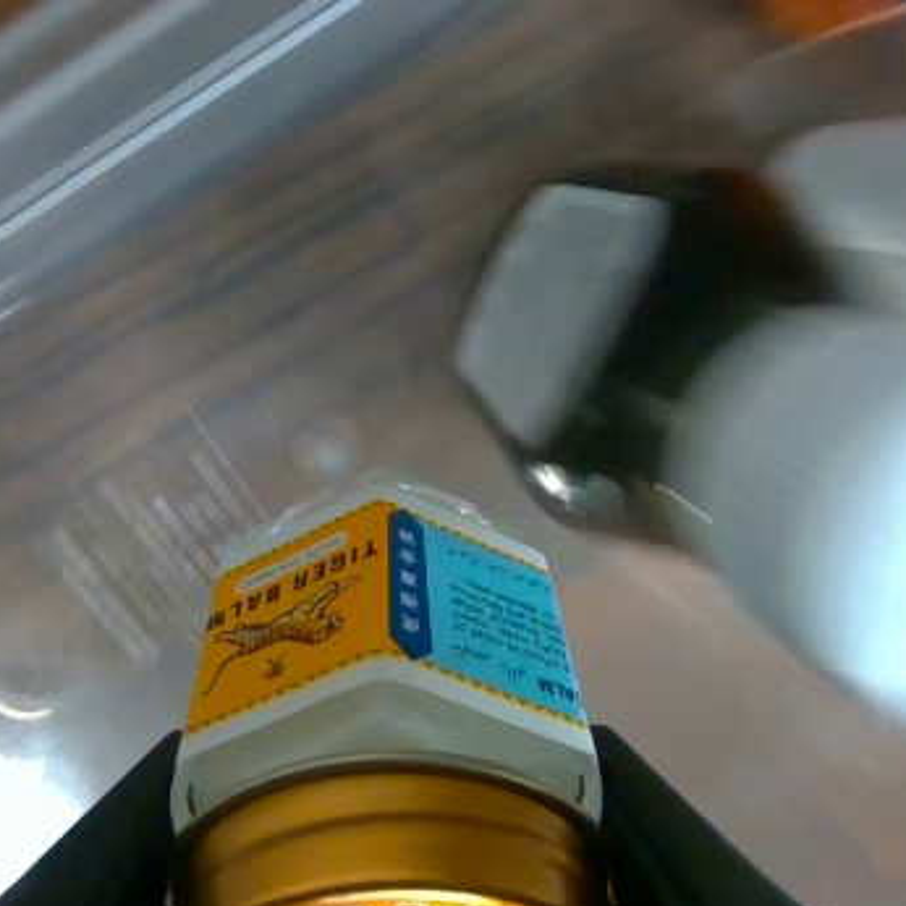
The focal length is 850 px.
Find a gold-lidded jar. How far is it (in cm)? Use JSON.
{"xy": [407, 849], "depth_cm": 6.2}
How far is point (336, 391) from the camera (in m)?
0.172
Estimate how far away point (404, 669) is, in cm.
7.0
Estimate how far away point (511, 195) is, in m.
0.163
